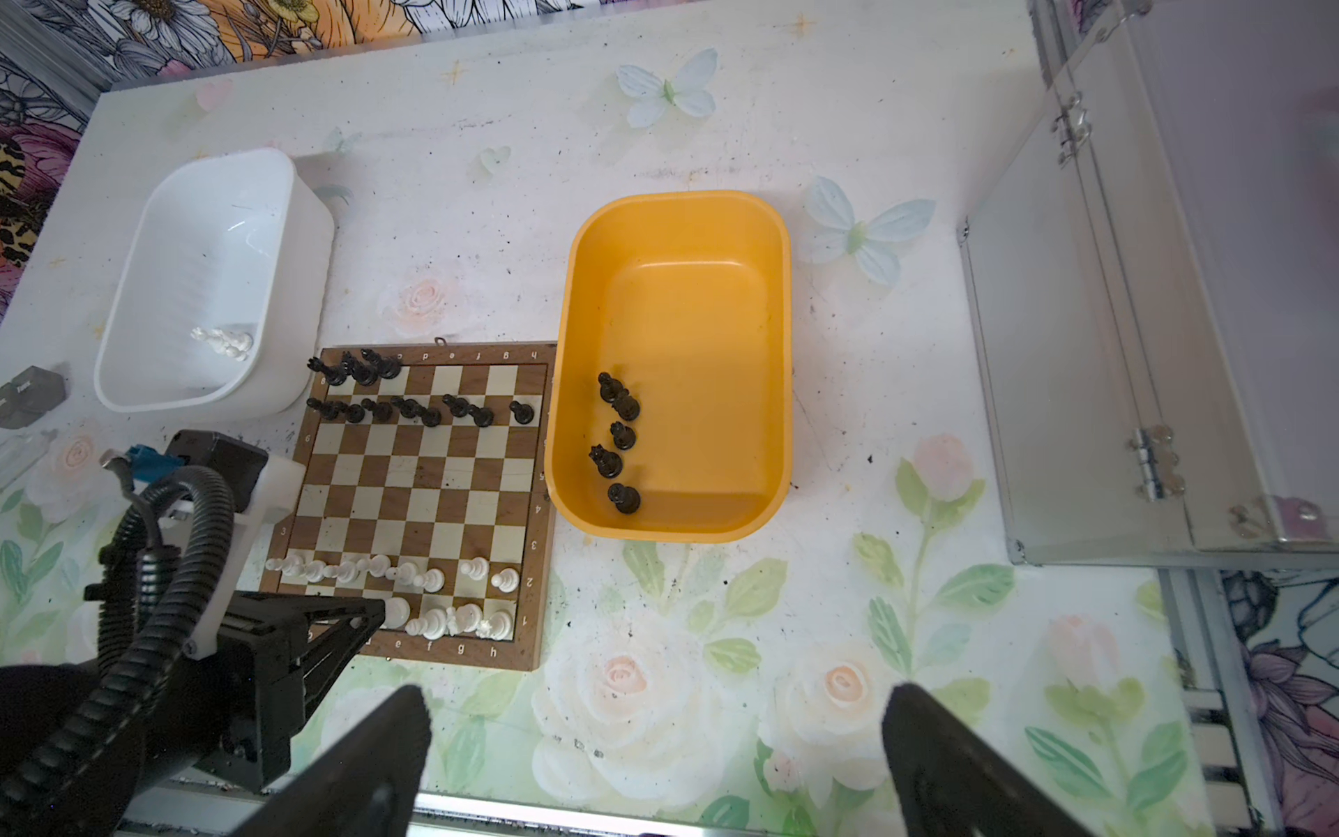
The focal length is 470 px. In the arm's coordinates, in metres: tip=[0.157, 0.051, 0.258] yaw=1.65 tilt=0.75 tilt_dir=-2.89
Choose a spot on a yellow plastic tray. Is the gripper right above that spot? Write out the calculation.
Yellow plastic tray: at (676, 306)
Where the gripper would land: (708, 615)
Error right in the picture ≈ -0.019 m
Error up in the picture ≈ 0.234 m
Picture right, in the arm's axes = (cos(yaw), sin(yaw)) = (cos(1.65), sin(1.65)) = (-0.079, 0.997)
Picture up, in the arm's axes = (-sin(yaw), cos(yaw)) = (-0.997, -0.079)
Move = error right * picture right + error up * picture up = -0.019 * (-0.079, 0.997) + 0.234 * (-0.997, -0.079) = (-0.232, -0.037) m
New position = tip + move = (0.157, 0.051) + (-0.232, -0.037) = (-0.075, 0.014) m
Length of the move = sqrt((-0.232)^2 + (-0.037)^2) = 0.235 m
Lined up (within 0.02 m)? 0.235 >= 0.02, so no
